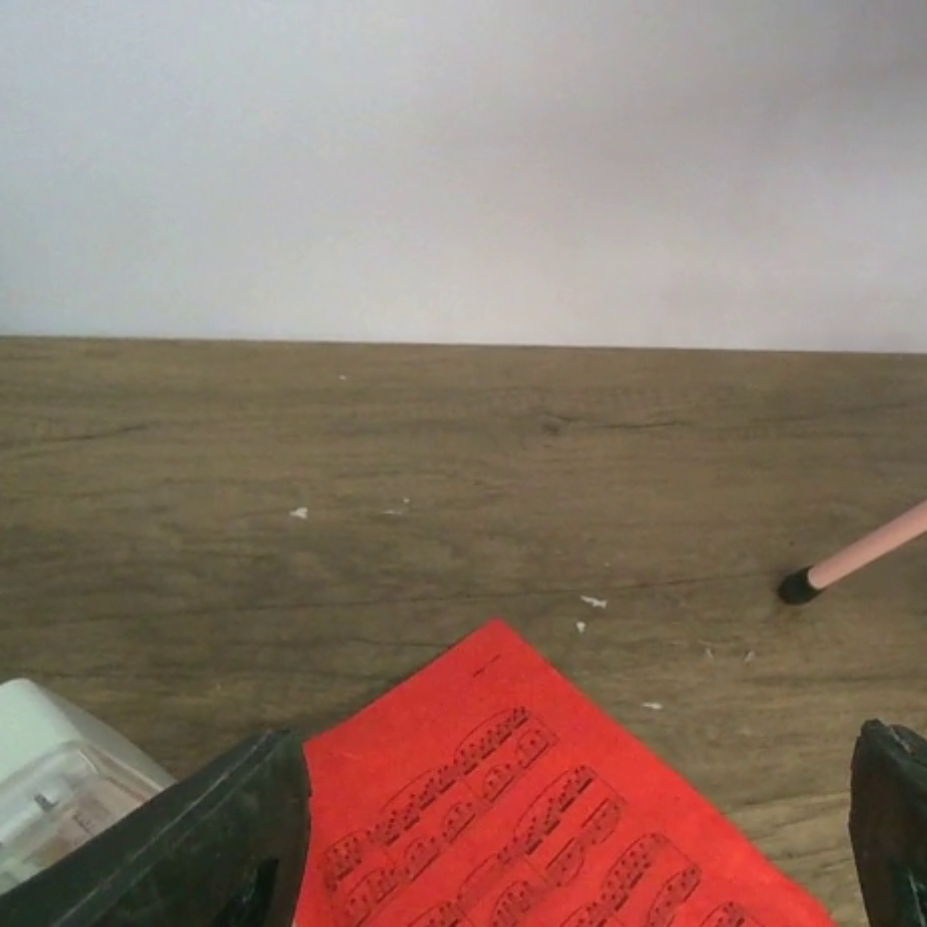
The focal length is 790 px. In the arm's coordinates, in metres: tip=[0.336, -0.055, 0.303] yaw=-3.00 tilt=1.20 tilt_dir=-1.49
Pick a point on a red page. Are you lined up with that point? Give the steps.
Red page: at (498, 823)
Spot straight below the gripper: below the picture
Gap right in the picture ≈ 0.003 m
Gap up in the picture ≈ 0.101 m
Picture right, in the arm's axes = (cos(yaw), sin(yaw)) = (cos(-3.00), sin(-3.00)) = (-0.990, -0.141)
Picture up, in the arm's axes = (-sin(yaw), cos(yaw)) = (0.141, -0.990)
Move = gap right · picture right + gap up · picture up = 0.003 · (-0.990, -0.141) + 0.101 · (0.141, -0.990) = (0.011, -0.100) m
Goal = tip + move = (0.336, -0.055) + (0.011, -0.100) = (0.347, -0.155) m
Length of the move = √(0.011² + (-0.100)²) = 0.101 m
Lined up (within 0.02 m)? 0.101 ≥ 0.02, so no
